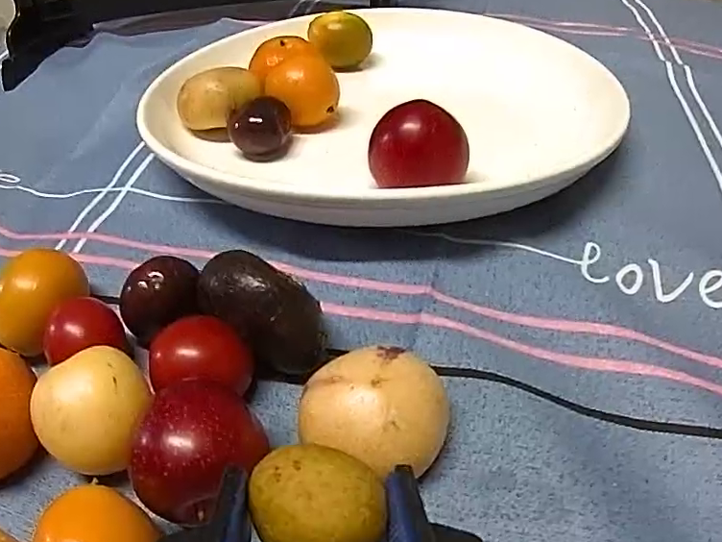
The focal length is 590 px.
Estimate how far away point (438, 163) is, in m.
0.22
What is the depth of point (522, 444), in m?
0.16
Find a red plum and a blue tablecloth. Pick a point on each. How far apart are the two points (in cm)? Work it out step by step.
Red plum: at (417, 145), depth ≈ 21.9 cm
Blue tablecloth: at (664, 477), depth ≈ 14.7 cm
Gap across the image ≈ 13.0 cm
Depth gap = 21.9 − 14.7 = 7.2 cm
Total distance = √(gap across the image² + depth gap²) = √(13.0² + 7.2²) = 14.9 cm
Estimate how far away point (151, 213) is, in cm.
26.5
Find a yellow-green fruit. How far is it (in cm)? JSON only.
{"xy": [319, 507], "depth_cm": 10.9}
